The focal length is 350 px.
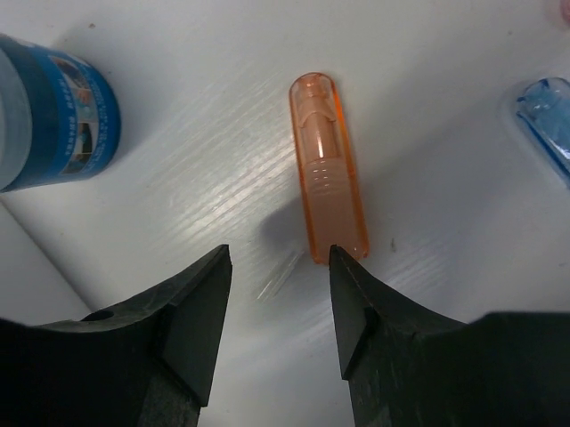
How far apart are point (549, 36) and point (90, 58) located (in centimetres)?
20.3

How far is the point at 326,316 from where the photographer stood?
0.174 metres

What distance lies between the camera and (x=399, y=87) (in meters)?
0.148

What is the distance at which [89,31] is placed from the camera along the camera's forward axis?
0.550 feet

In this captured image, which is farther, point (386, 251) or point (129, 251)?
point (129, 251)

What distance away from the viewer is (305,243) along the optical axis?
16.9cm

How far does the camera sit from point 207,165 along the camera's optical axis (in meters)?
0.170

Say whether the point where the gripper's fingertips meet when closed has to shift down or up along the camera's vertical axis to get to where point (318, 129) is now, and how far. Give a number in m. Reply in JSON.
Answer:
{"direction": "up", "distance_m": 0.054}

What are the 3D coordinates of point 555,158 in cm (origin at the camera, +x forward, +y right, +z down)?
(13.6, 10.4, -2.1)

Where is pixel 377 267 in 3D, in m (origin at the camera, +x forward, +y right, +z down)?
(0.165, 0.040, 0.027)

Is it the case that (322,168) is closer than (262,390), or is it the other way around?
(322,168)

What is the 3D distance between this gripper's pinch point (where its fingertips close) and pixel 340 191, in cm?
3.8

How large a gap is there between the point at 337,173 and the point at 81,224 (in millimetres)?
141

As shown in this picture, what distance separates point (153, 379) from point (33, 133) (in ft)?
0.353

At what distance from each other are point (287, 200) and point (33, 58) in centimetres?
11.5

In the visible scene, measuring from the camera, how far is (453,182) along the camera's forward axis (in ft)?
0.498

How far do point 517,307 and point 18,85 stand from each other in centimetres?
21.9

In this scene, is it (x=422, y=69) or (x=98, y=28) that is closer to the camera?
(x=422, y=69)

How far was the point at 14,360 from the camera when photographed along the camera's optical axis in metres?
0.040

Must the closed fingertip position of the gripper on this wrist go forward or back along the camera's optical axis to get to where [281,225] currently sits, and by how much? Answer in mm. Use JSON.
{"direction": "forward", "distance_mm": 20}

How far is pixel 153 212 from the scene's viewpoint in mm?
179

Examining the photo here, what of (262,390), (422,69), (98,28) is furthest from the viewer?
(262,390)

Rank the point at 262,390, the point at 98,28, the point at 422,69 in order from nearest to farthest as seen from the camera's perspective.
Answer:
1. the point at 422,69
2. the point at 98,28
3. the point at 262,390

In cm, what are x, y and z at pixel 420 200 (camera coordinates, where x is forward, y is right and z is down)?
(15.6, 5.7, -0.5)

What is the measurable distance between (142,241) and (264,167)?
0.078 metres

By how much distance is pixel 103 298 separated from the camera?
195 millimetres

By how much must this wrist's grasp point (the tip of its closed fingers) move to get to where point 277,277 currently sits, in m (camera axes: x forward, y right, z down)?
(0.025, -0.002, 0.014)
